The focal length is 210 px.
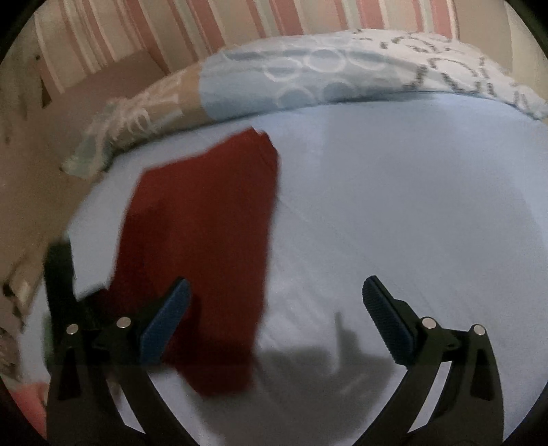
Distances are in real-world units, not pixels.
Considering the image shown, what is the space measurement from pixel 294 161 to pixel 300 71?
259 mm

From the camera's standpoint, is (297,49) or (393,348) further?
(297,49)

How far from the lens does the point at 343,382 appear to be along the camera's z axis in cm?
12.1

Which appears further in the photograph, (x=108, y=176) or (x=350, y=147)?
(x=108, y=176)

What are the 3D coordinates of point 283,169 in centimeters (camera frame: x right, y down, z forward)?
(1.4, -7.1, 30.5)

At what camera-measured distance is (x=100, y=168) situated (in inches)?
27.11

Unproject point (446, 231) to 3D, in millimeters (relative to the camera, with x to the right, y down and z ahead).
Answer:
(182, 13, 169)

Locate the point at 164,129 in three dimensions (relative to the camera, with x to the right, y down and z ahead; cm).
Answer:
(-35.1, -28.6, 57.4)

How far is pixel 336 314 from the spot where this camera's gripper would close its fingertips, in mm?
75

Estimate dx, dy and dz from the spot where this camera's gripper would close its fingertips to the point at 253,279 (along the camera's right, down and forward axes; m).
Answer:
(-0.020, 0.019, 0.059)

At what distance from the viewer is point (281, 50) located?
0.404 metres

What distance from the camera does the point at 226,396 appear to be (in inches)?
5.13

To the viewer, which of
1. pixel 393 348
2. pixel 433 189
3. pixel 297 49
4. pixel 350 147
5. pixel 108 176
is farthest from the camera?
pixel 108 176

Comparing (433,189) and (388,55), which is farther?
(388,55)

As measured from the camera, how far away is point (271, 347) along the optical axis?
157mm

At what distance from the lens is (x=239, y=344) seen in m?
0.153

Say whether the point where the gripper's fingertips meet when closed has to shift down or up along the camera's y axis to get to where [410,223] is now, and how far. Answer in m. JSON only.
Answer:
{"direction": "up", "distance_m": 0.031}

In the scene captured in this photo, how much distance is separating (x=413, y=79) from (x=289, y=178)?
39.2 cm

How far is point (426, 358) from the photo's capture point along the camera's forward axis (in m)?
0.046

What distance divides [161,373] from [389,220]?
11.57 inches

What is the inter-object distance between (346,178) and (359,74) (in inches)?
11.69

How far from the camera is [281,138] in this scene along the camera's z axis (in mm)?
371

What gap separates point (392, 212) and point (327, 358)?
0.160m

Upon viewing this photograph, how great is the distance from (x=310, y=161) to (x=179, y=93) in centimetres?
46.7

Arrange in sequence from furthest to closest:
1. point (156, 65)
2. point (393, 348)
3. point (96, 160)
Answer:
point (156, 65), point (96, 160), point (393, 348)

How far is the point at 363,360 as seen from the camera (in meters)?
0.128

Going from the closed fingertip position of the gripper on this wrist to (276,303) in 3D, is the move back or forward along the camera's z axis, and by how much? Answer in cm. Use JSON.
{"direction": "forward", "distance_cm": 5.3}
